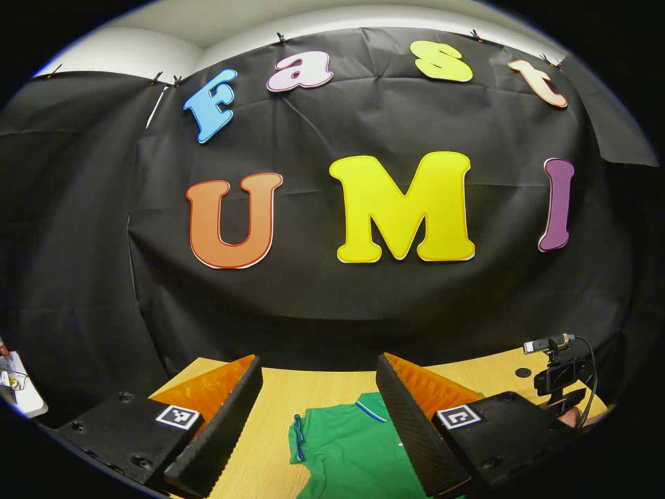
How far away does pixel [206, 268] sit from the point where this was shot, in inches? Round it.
Close to 21 inches.
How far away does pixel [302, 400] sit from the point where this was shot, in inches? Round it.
Close to 15 inches.
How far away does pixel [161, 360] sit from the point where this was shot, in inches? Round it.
Close to 21 inches.
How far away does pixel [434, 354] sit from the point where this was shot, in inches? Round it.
Close to 20 inches.
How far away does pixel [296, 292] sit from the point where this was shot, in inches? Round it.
Close to 21 inches.
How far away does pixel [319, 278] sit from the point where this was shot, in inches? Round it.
Close to 21 inches.
